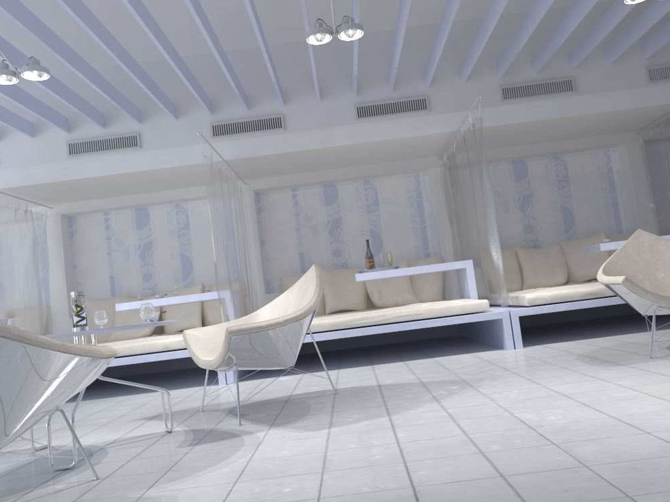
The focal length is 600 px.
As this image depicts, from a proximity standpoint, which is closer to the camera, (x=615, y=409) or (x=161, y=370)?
(x=615, y=409)

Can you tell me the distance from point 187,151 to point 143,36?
1089 mm

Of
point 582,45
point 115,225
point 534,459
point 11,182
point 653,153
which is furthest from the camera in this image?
point 115,225

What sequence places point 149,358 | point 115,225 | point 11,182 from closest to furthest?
1. point 149,358
2. point 11,182
3. point 115,225

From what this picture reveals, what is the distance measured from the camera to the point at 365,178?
6.87 meters

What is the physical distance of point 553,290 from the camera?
4.73 m

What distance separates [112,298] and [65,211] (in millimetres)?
1129

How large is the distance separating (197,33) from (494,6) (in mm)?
2628

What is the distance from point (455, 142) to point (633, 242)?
7.46 ft

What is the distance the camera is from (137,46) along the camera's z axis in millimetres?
5502

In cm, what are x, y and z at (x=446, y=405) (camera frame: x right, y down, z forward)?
(50, 70, 270)

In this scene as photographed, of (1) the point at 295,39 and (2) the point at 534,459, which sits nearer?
(2) the point at 534,459

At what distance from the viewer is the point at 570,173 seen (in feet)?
22.5

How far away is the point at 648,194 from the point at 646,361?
4.00 meters

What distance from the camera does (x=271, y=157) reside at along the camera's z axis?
19.1 ft

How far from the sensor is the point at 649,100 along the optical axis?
5.68 meters

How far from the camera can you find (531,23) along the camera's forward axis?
4.66m

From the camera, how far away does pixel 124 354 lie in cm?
460

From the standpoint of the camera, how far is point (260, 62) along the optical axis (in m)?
5.81

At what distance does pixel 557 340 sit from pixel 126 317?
171 inches

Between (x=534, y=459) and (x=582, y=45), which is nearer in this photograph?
(x=534, y=459)

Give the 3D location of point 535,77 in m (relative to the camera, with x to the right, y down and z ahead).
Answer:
(1.92, -1.66, 5.72)

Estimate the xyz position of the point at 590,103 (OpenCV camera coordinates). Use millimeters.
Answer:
(2434, -1403, 5688)
